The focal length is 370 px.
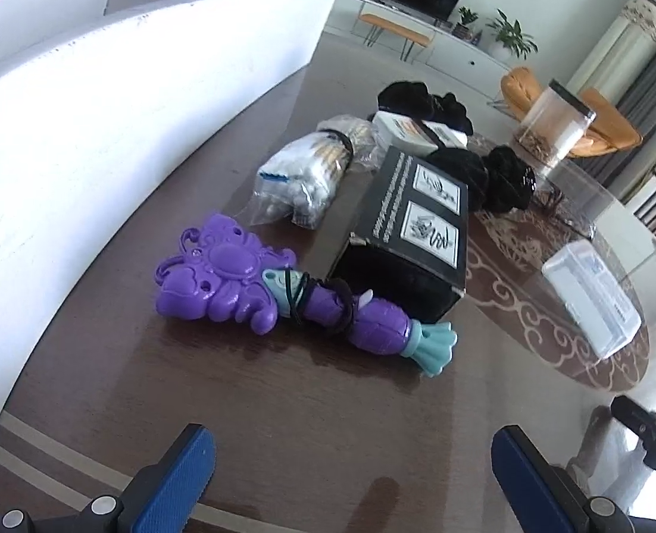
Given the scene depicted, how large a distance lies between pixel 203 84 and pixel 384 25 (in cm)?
252.1

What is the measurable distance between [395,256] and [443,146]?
174 mm

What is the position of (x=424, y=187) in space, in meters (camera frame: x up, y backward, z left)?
(0.044, -0.192, -0.051)

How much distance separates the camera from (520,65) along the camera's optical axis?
2.267m

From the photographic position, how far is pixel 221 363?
136 mm

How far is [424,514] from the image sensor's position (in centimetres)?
11.6

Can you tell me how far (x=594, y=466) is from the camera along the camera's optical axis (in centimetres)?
15.2

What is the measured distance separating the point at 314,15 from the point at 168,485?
37.0cm

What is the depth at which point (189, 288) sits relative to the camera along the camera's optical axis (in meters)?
0.127

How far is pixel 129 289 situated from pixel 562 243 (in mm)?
355

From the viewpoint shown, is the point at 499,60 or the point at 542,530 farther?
the point at 499,60

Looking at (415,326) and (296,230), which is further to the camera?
(296,230)

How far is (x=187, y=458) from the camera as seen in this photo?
0.086 metres

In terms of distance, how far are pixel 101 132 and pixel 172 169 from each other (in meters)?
0.081

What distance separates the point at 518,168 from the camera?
0.872ft

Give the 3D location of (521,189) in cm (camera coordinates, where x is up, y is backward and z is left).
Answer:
(6.9, -26.6, -15.5)

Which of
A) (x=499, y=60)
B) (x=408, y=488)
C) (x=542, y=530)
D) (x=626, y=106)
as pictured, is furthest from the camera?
(x=499, y=60)

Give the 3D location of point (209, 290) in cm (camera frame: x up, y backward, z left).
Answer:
(-0.8, -13.1, 4.4)

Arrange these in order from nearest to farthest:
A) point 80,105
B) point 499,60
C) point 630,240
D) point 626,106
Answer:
point 80,105 → point 630,240 → point 626,106 → point 499,60

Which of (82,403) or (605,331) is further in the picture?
(605,331)

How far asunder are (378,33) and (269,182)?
271.9cm

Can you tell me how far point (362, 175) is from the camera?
252mm

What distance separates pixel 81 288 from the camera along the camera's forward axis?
136 millimetres
